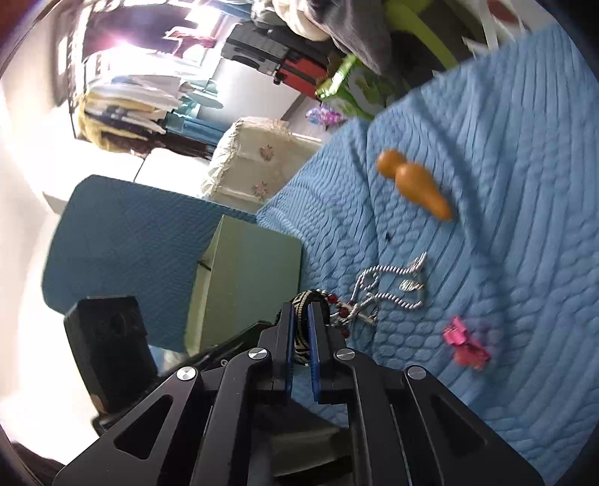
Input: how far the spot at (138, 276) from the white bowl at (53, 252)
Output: White bowl not found.
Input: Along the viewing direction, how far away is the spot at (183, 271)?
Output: 44.0 centimetres.
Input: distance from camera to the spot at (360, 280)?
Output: 19.3 centimetres.
